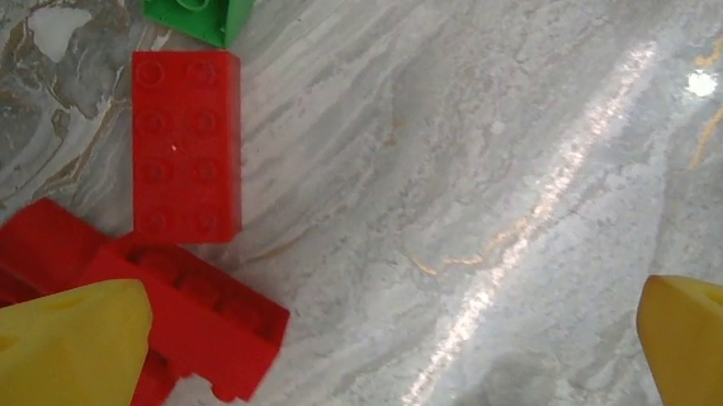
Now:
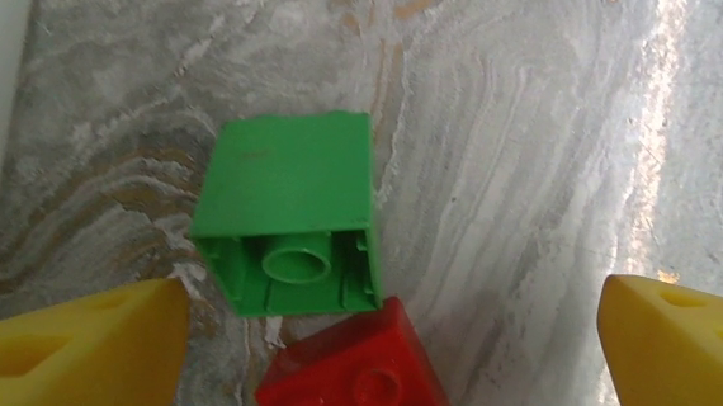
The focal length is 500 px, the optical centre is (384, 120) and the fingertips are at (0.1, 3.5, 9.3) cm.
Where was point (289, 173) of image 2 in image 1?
out of view
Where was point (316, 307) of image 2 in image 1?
[190, 31]
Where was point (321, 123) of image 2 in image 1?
out of view
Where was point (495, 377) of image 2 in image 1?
[274, 131]
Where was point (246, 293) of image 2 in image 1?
[154, 3]
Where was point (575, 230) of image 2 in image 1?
[359, 70]
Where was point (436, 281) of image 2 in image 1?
[267, 61]
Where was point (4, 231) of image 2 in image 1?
out of view
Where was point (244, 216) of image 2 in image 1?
out of view
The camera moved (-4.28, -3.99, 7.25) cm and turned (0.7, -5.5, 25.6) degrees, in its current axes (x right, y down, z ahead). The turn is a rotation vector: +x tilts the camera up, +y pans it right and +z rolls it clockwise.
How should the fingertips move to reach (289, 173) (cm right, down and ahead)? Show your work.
Match in image 1: out of view, so can't triangulate
Estimated depth ≈ 9.3 cm
Right of the camera = (x - centre x) * depth / focal length = (289 - 384) * 9.3 / 500 = -1.8 cm
Down from the camera = (y - centre y) * depth / focal length = (173 - 120) * 9.3 / 500 = 1.0 cm
From the fingertips = (right, down, depth) - fingertips = (-1.8, 1.0, 9.3) - (0.1, 3.5, 9.3) = (-1.9, -2.5, 0.0) cm
Between the fingers? no
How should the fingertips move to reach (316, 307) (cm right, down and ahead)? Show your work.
Match in image 1: (190, 31)
Lens distortion: small
Without the rotation = (190, 31) rotated by (-0.7, 5.5, -25.6) degrees = (225, 119)
Parallax in y = 119 - 307 = -188 px
Pixels from centre = 119 - 120 = -1 px
Depth = (focal length * move down - pixels from centre * move ahead) / parallax = (500 * (-3.99) - (-1) * 7.25) / (-188) = (-1995 - (-7.25)) / (-188) = -1987.75 / (-188) = 10.6 cm
Right of the camera = (x - centre x) * depth / focal length = (316 - 384) * 10.6 / 500 = -1.4 cm
Down from the camera = (y - centre y) * depth / focal length = (307 - 120) * 10.6 / 500 = 4.0 cm
From the fingertips = (right, down, depth) - fingertips = (-1.4, 4.0, 10.6) - (0.1, 3.5, 9.3) = (-1.5, 0.5, 1.3) cm
Between the fingers? maybe
